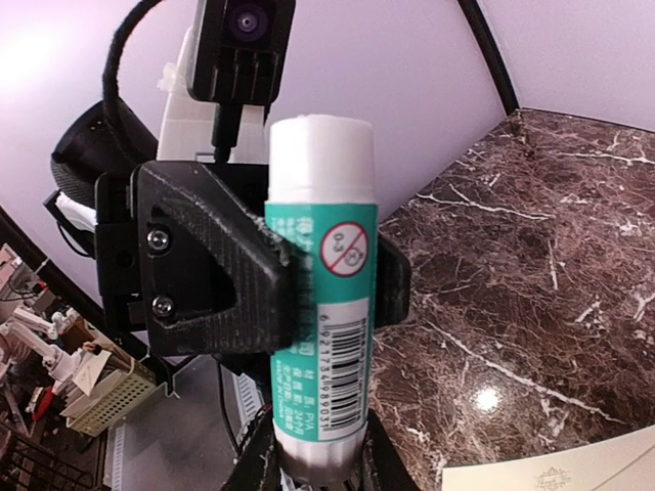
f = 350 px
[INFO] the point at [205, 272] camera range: 10.7 cm
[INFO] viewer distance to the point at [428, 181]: 73.2 cm
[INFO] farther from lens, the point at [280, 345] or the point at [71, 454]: the point at [71, 454]
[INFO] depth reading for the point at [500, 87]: 70.2 cm
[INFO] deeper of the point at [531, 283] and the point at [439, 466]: the point at [531, 283]
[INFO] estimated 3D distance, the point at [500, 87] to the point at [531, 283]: 55.6 cm
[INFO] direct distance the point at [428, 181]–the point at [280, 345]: 73.1 cm
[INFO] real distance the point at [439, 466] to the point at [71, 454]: 310.2 cm
